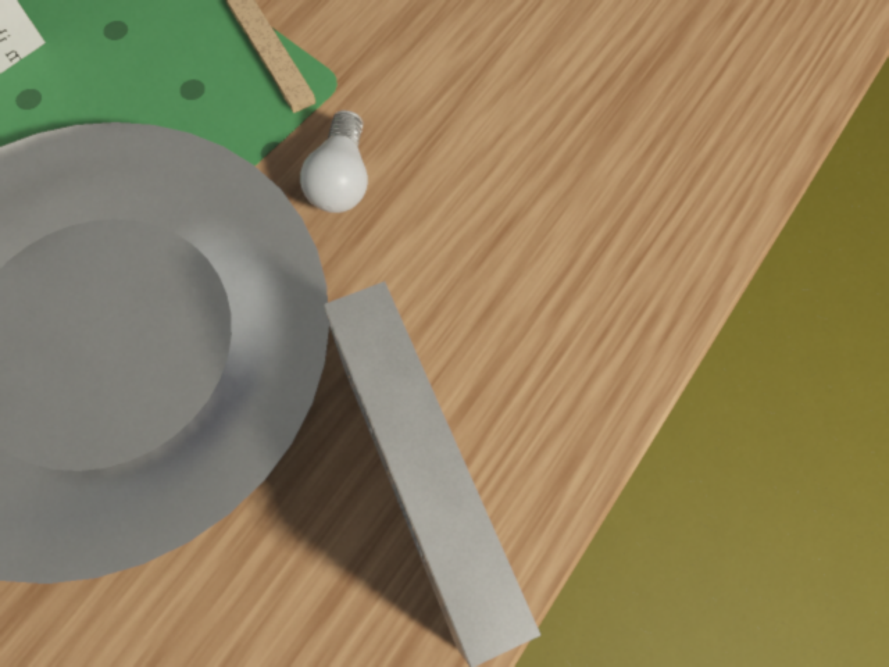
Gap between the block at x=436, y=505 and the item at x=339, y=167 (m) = 0.063 metres
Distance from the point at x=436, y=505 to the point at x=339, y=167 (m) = 0.154 metres
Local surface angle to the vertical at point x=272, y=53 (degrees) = 90 degrees
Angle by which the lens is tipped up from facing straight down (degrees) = 20 degrees
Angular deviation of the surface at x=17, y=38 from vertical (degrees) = 0 degrees
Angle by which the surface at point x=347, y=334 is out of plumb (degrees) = 90 degrees
